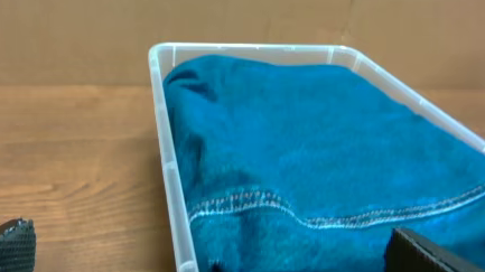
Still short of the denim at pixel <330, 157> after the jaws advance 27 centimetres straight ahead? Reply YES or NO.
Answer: NO.
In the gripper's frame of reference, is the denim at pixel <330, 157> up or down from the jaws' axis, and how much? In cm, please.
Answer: 8.9 down
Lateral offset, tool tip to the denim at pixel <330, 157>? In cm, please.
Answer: 9.9 right
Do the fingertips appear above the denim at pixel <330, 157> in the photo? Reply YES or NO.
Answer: NO.
